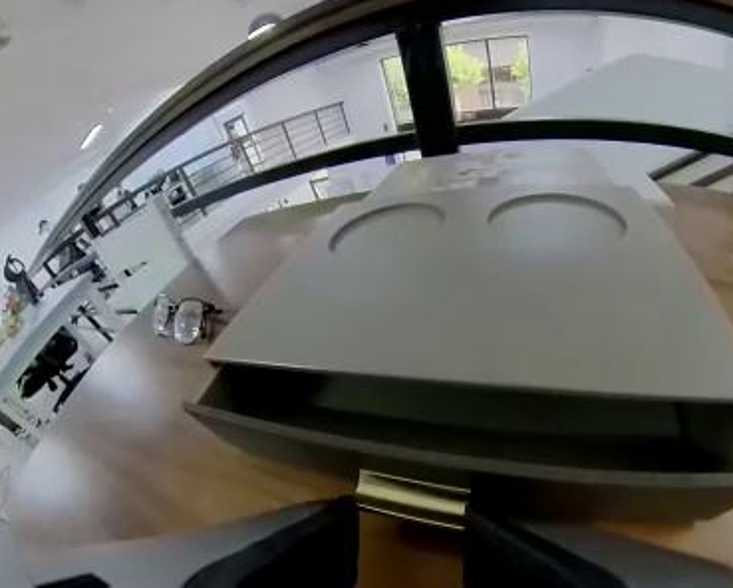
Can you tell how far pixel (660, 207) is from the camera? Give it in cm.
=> 15.8
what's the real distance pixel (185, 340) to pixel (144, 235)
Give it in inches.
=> 20.0
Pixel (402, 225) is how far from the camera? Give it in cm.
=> 20.3
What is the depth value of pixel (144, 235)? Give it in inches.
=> 24.4
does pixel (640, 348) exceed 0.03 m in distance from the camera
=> yes
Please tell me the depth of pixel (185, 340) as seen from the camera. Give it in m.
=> 0.274
